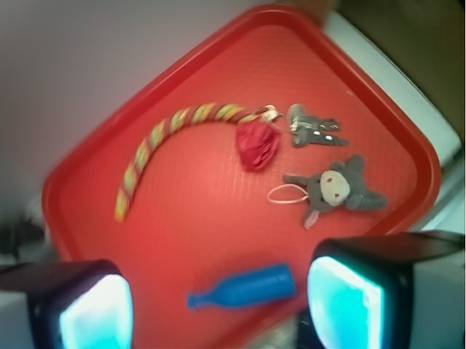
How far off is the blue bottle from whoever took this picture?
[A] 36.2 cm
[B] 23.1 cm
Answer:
B
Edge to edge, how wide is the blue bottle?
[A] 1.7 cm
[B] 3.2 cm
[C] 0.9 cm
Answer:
B
